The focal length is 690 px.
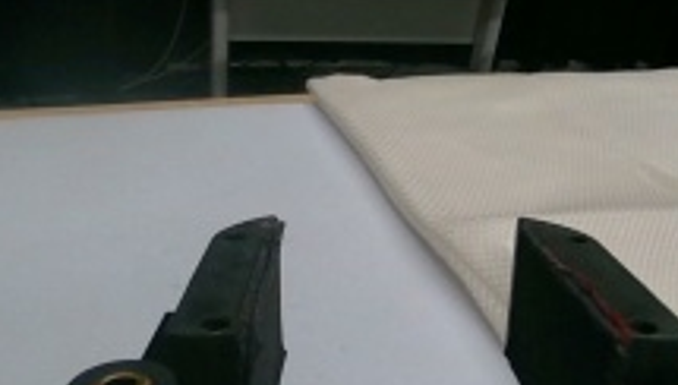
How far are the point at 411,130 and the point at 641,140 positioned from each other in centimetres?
16.7

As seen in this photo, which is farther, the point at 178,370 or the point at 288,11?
the point at 288,11

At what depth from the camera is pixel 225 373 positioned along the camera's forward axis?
0.072 metres

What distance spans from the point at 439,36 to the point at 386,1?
0.187 meters

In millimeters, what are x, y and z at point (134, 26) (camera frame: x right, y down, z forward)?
(-476, -382, 1609)

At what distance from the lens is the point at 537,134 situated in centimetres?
47.1

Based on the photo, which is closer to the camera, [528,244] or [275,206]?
[528,244]

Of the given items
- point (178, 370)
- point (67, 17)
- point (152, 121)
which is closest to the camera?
point (178, 370)

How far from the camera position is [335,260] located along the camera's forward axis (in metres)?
0.333

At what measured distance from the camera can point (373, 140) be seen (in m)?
0.422

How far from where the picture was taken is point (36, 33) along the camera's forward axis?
59.55 inches

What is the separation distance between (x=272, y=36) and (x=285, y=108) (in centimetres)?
127.3

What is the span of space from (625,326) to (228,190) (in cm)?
31.6

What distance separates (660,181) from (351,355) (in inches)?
10.09

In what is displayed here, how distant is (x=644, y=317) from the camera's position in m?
0.074

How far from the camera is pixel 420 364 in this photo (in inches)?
11.06

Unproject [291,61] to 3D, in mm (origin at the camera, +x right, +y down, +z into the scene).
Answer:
(-120, -327, 1750)

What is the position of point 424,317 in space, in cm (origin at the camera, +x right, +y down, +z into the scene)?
(3.8, 5.6, 30.5)

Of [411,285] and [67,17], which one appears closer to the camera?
[411,285]

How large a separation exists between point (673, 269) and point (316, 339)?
0.185 m

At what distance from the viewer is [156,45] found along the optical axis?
1651mm

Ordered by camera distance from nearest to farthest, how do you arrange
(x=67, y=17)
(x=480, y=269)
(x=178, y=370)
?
(x=178, y=370) → (x=480, y=269) → (x=67, y=17)

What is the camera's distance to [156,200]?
1.178 feet
